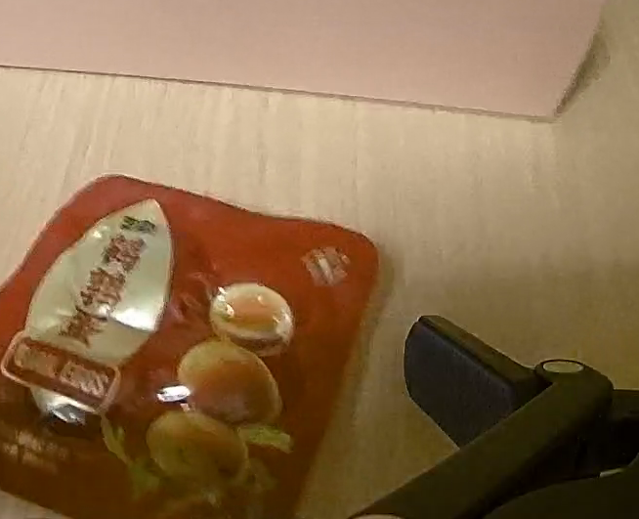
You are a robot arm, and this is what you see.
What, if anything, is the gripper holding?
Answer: Nothing
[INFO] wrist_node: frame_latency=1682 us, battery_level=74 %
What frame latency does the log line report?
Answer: The log line reports a frame latency of 1682 us.
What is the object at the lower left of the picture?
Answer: A red food packet
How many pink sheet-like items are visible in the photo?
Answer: One
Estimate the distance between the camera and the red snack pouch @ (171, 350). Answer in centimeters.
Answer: About 14.0 cm
